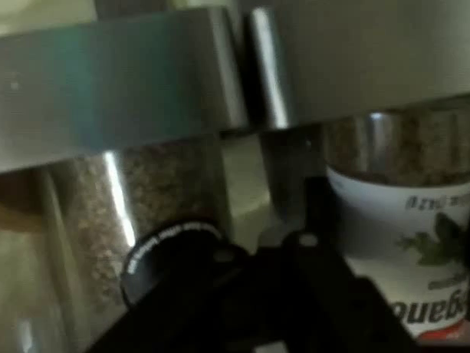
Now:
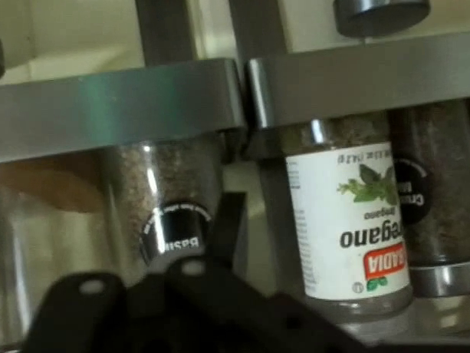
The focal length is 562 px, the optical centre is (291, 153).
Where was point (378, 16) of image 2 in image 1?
out of view
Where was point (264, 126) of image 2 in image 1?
[280, 125]
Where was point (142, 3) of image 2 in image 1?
out of view
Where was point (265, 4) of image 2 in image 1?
out of view
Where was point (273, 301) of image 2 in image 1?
on the gripper
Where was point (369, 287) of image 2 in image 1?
hidden
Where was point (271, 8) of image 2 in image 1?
out of view
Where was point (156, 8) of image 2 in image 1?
out of view
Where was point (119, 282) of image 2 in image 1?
on the gripper
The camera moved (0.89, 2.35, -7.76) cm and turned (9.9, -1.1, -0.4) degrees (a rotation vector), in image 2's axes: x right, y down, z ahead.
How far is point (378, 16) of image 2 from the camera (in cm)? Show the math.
In image 1: out of view, so can't triangulate
Depth by eye ≈ 25.8 cm
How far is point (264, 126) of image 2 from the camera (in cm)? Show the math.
In image 1: (280, 125)
Lens distortion: small
Corrected for the turn = (280, 125) rotated by (-9.9, 1.1, 0.4) degrees = (291, 222)
Shift in y = 222 - 126 = 96 px
Pixels from centre = 222 - 153 = 69 px
Depth = (focal length * move down - pixels from centre * move ahead) / shift = (562 * 2.35 - 69 * (-7.76)) / 96 = (1320.7 - (-535.44)) / 96 = 1856.14 / 96 = 19.3 cm
